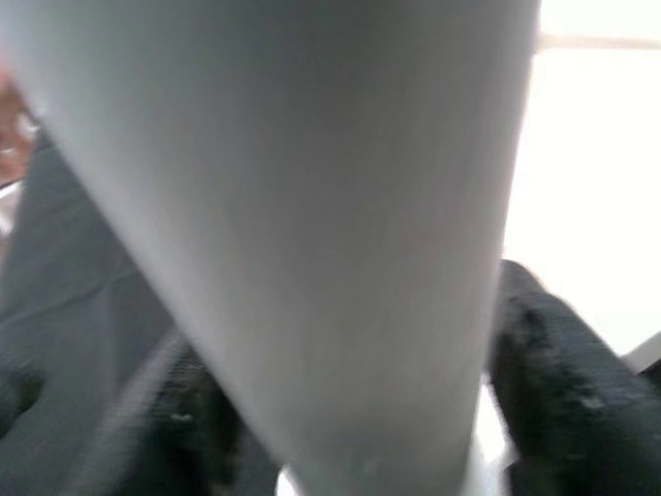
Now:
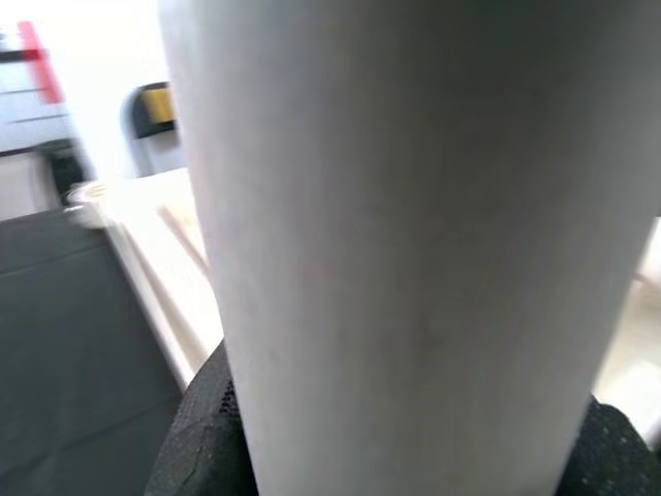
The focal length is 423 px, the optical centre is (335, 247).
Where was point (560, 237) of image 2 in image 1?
out of view
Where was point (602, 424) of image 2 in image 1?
on the gripper
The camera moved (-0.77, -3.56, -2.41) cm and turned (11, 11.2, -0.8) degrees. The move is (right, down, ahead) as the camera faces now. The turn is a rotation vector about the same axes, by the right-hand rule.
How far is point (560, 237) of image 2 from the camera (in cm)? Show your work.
Match in image 1: out of view, so can't triangulate
Depth ≈ 4.2 cm
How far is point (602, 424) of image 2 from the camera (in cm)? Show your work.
Match in image 1: it moves with the camera, so can't triangulate
Depth ≈ 6.5 cm
